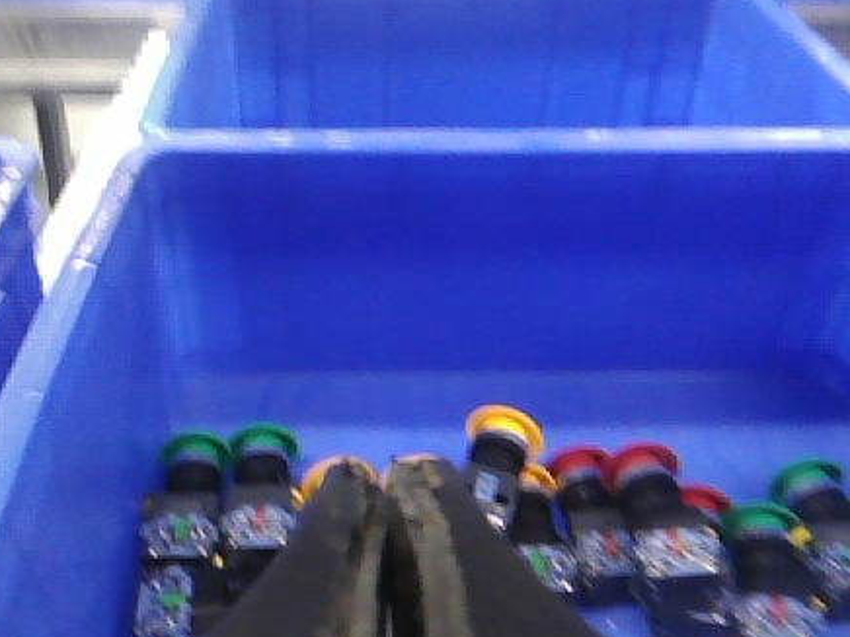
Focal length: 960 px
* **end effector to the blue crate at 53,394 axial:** 21.4 centimeters
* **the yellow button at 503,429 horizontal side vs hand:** right
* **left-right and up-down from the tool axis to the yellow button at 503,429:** right 6.3 centimeters / down 14.5 centimeters
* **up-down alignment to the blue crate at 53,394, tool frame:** down 7.5 centimeters
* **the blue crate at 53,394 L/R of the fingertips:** left
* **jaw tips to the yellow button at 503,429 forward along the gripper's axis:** 31.9 centimeters
